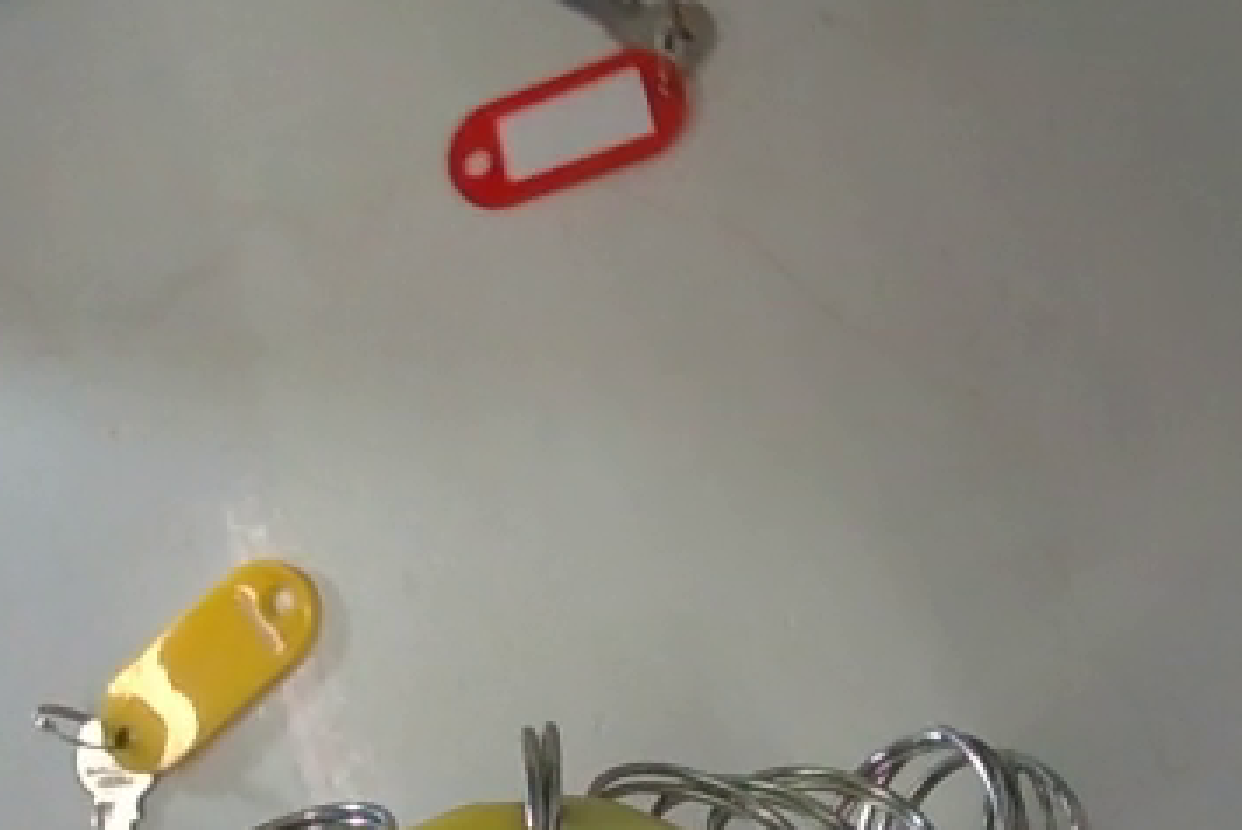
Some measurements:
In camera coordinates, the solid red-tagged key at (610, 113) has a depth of 26cm.
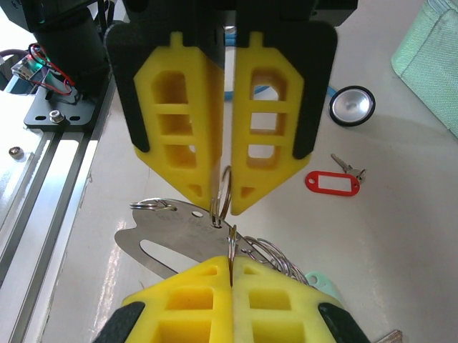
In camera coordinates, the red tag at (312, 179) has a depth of 26cm.
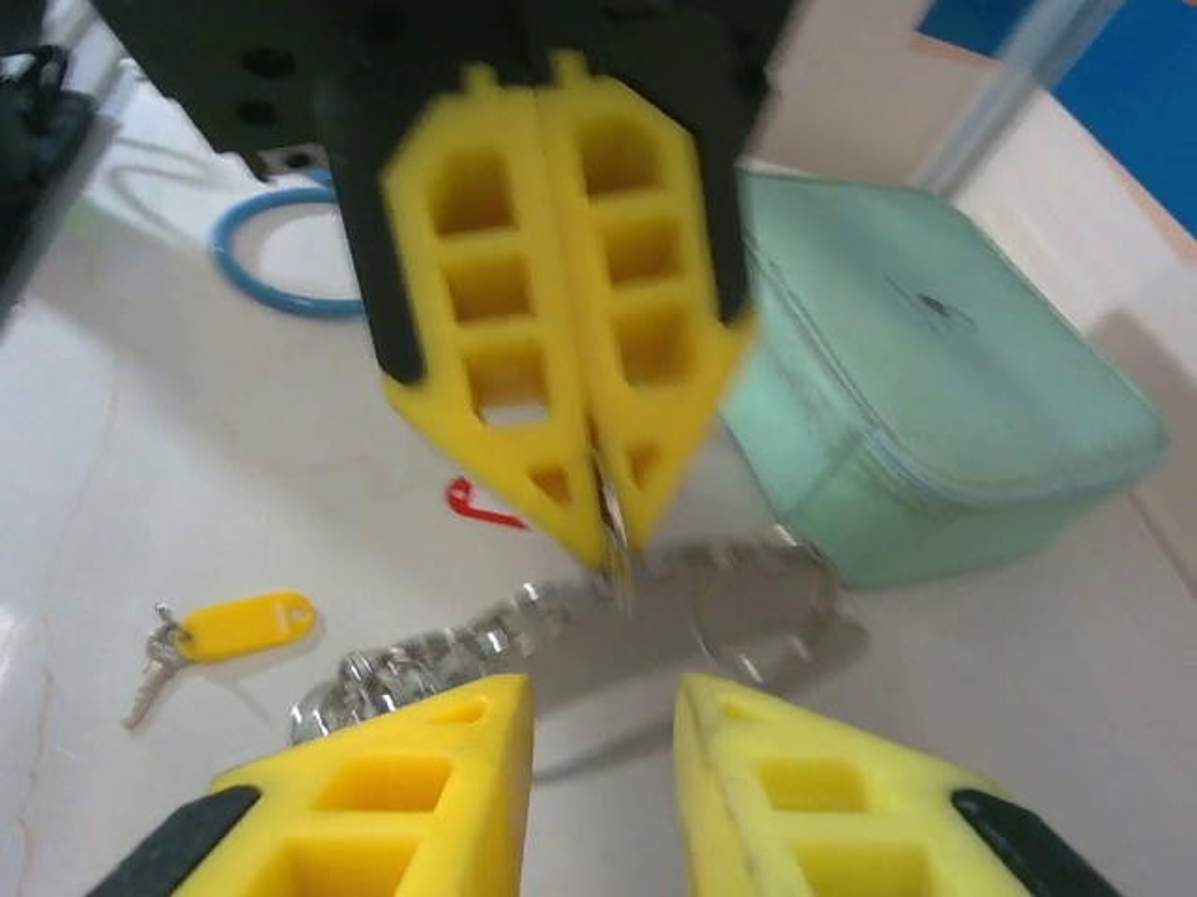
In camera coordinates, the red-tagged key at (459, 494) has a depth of 35cm.
